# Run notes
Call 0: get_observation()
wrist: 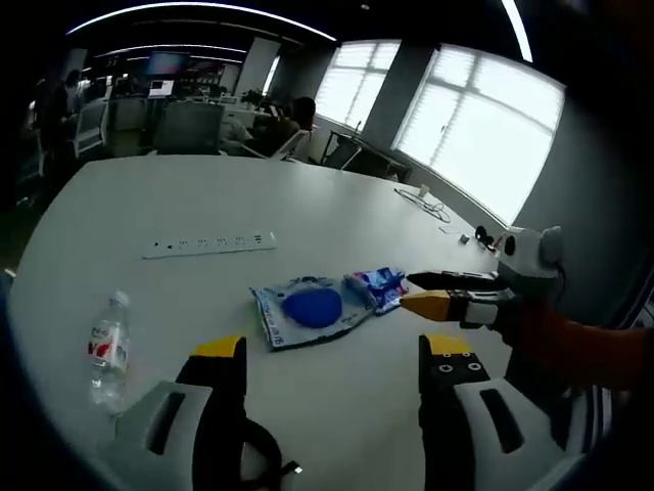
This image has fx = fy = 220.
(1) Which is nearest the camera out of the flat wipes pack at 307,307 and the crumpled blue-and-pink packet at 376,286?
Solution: flat wipes pack
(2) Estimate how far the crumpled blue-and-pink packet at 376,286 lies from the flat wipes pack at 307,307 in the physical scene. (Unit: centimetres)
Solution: 15.8
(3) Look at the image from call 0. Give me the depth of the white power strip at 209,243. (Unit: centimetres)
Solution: 39.5
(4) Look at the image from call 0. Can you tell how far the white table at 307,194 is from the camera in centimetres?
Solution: 75.8
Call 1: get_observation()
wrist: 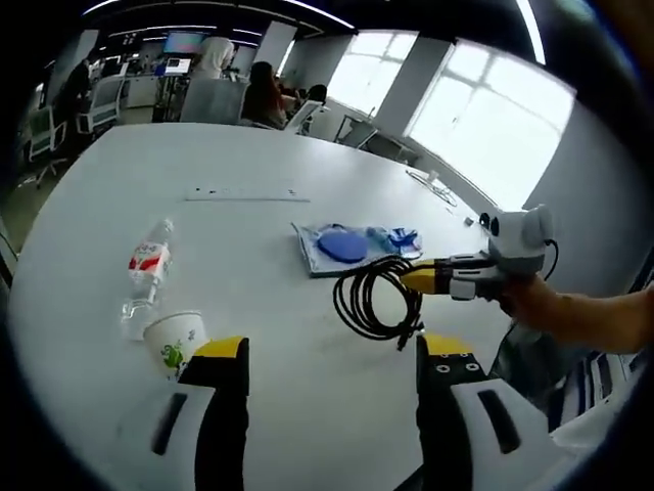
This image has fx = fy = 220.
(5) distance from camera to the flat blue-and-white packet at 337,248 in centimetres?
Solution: 41.6
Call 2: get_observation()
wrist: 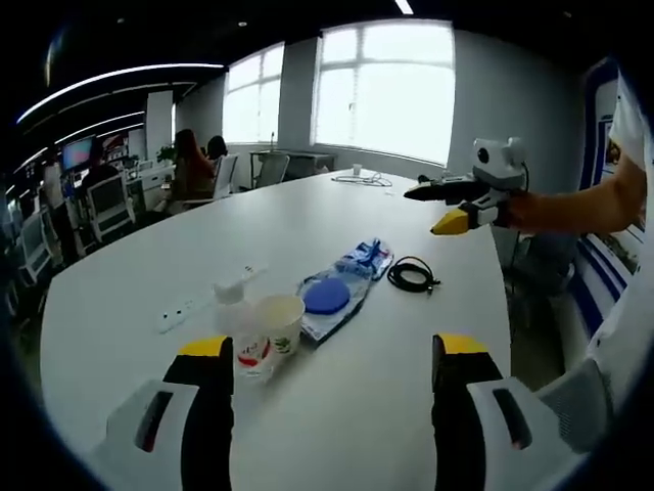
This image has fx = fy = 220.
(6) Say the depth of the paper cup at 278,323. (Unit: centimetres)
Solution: 26.2
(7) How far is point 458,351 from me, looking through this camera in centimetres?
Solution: 8.2
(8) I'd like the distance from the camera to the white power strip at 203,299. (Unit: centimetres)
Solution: 38.2
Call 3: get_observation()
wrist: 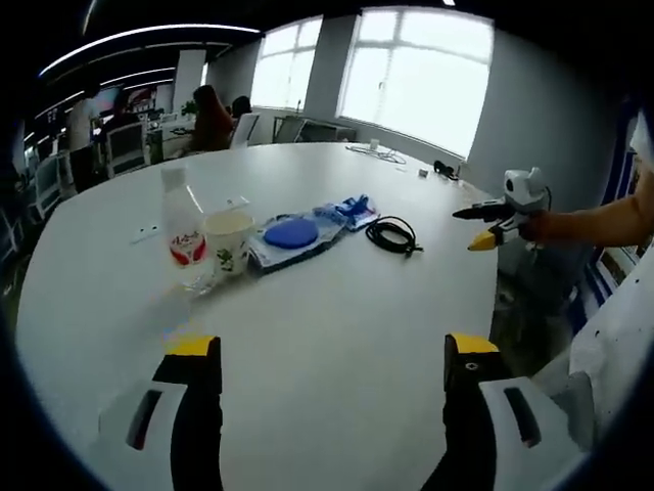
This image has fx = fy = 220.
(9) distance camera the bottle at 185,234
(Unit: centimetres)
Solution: 19.6
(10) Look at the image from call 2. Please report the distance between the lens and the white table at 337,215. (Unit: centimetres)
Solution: 83.8
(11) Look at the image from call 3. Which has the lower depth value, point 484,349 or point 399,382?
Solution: point 484,349
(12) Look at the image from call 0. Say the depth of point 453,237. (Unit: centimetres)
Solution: 104.8
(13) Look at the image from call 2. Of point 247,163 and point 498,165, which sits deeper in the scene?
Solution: point 247,163
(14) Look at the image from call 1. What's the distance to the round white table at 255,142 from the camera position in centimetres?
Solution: 71.6
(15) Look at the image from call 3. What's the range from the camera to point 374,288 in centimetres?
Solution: 33.7
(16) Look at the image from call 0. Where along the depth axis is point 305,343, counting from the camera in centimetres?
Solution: 31.0
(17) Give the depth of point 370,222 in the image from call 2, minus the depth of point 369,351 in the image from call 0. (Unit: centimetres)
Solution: 45.9
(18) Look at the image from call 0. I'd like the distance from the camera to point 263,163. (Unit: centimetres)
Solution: 87.9
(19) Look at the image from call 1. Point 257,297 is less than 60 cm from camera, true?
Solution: yes
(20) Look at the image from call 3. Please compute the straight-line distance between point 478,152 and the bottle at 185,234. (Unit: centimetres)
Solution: 226.0
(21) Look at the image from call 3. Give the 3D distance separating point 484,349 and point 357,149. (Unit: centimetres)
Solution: 147.3
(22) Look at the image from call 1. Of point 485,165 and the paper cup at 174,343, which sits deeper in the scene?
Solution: point 485,165
